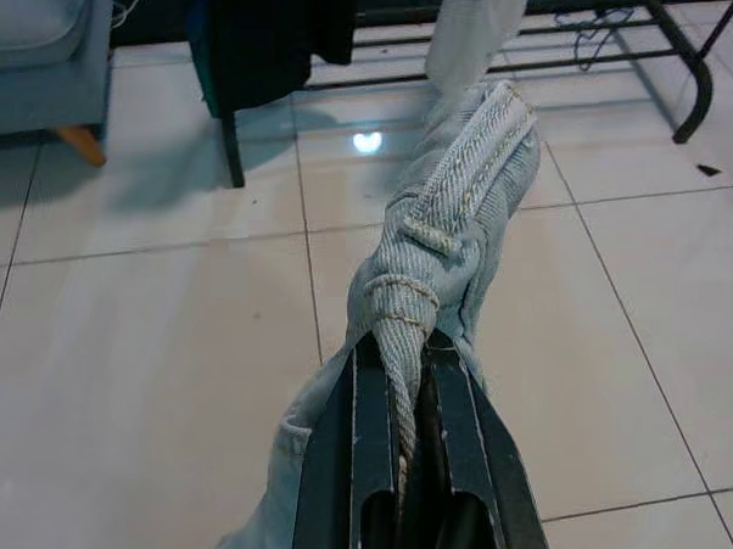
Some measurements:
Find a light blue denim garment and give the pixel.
463,205
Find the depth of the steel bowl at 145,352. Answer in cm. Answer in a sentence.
I'd need a view that shows the steel bowl, and this one doesn't.
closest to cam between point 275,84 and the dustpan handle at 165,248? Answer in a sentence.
I can't see the dustpan handle here.
